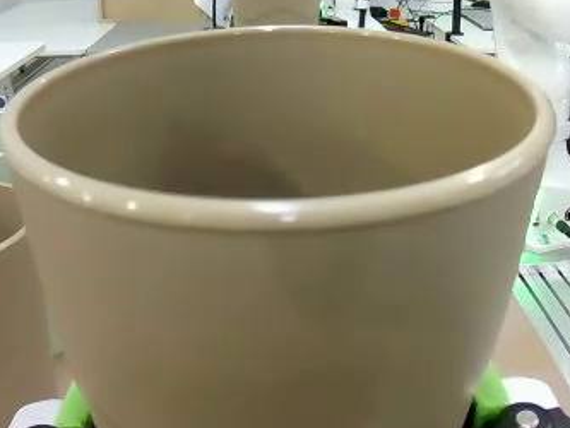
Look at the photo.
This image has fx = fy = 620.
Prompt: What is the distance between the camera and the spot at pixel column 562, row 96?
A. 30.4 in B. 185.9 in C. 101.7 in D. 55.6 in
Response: A

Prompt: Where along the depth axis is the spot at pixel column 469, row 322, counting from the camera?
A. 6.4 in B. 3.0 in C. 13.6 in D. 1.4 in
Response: B

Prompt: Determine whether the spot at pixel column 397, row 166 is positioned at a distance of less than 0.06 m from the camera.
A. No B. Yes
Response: A

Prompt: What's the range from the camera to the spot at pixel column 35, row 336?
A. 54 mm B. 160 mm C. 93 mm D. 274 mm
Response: D

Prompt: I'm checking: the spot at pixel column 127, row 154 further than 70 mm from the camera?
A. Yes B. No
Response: A

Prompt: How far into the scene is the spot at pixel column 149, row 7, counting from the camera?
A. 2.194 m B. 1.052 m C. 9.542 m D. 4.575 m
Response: A

